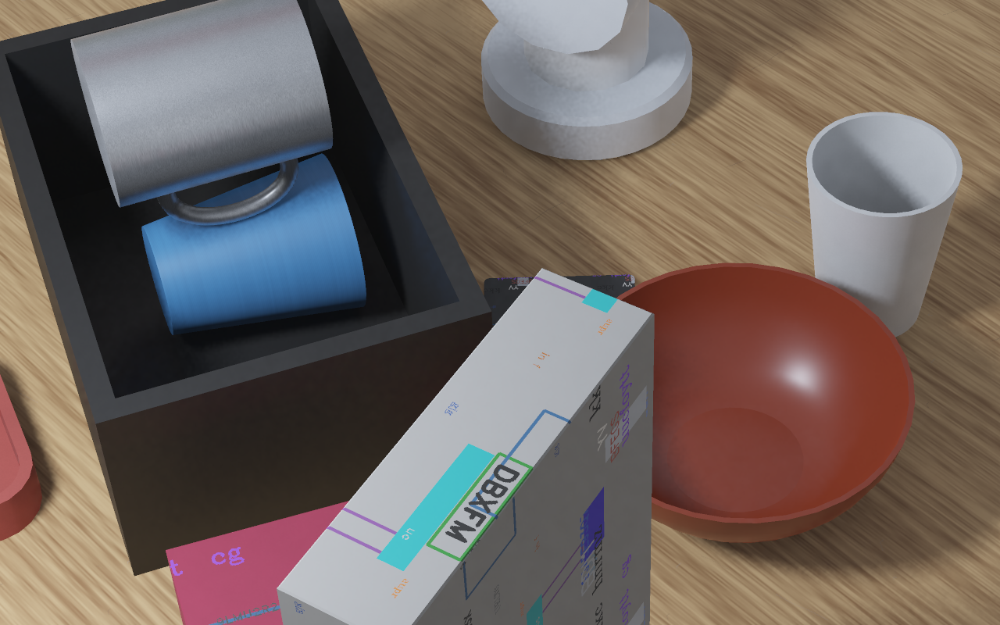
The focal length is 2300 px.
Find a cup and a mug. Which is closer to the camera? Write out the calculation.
Cup: at (882, 182), depth: about 127.1 cm
Mug: at (205, 102), depth: about 114.7 cm
Compare the depths: 114.7 < 127.1
Closer to the camera: mug
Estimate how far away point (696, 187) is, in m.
1.366
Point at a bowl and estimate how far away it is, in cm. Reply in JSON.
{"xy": [767, 401], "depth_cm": 124.1}
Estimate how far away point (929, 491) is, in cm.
120.2
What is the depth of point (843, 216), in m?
1.201
